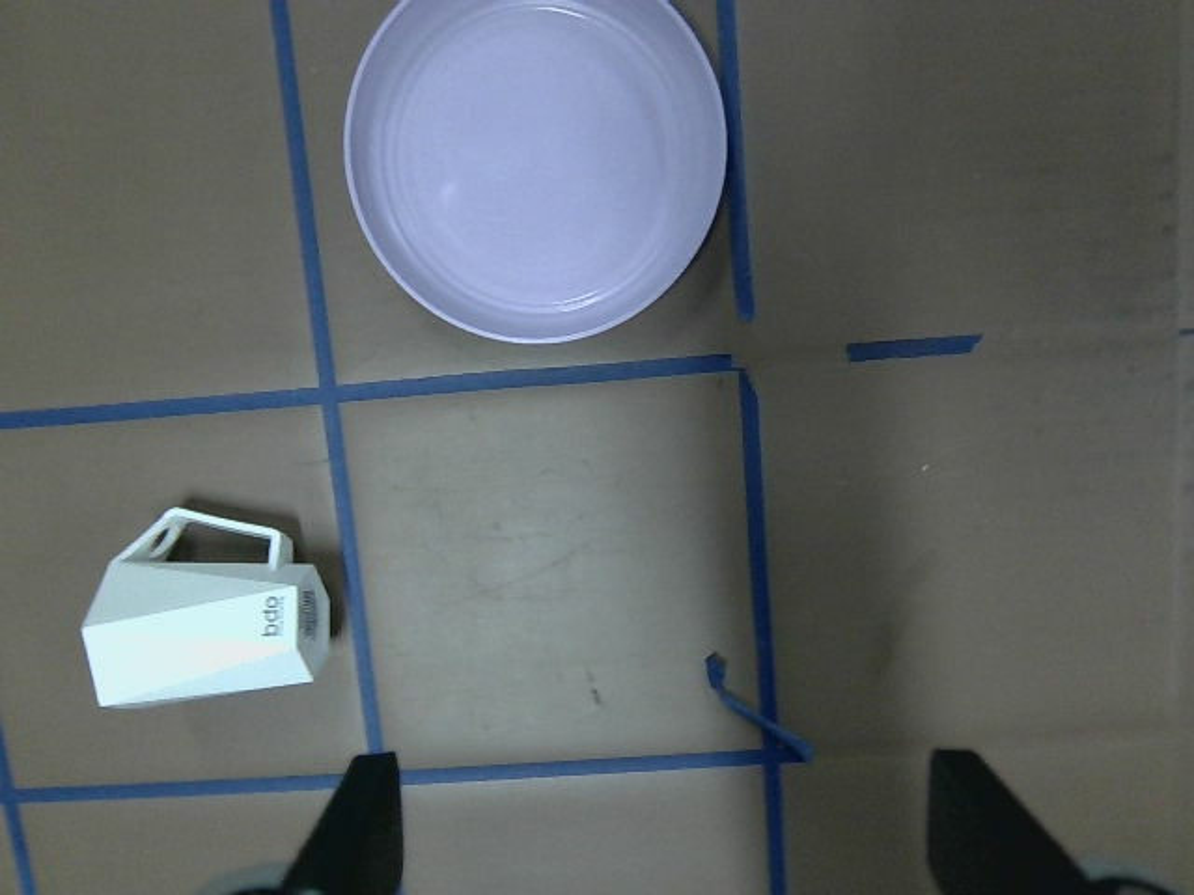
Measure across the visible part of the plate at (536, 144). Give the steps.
Physical span ~ 19.8 cm
Edge pixels: (347, 171), (722, 171)
Span in the image = 722 - 347 = 375 px
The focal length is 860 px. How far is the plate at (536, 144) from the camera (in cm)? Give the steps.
Depth = focal length * physical span / span in the image = 860 * 19.8 / 375 = 45.4 cm
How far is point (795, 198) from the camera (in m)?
0.469
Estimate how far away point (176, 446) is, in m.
0.504
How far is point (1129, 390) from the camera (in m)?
0.480
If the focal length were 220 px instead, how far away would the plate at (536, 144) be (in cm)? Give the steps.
Depth = focal length * physical span / span in the image = 220 * 19.8 / 375 = 11.6 cm
